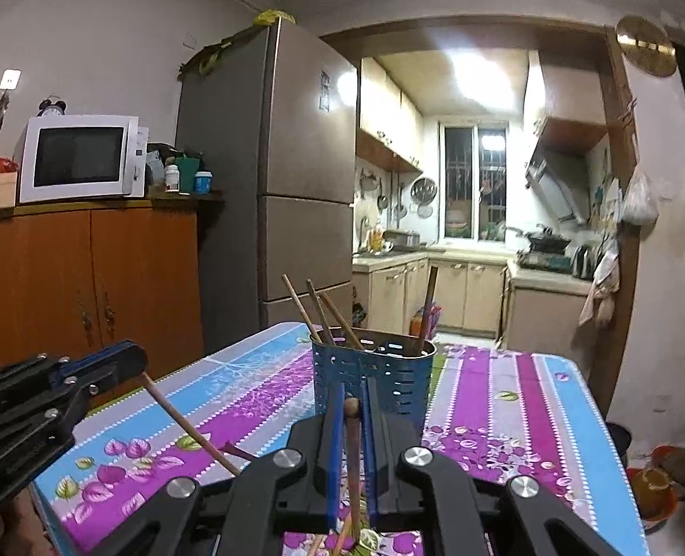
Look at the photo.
Can you tell if the point at (288, 81) is closer to the camera than the point at (106, 475)? (Y/N)
=> N
Quick one: depth of the point at (596, 230) (m)?
=> 1.64
Measure the straight-line distance from the point at (422, 70) to the point at (106, 475). I need it in m.
=> 2.98
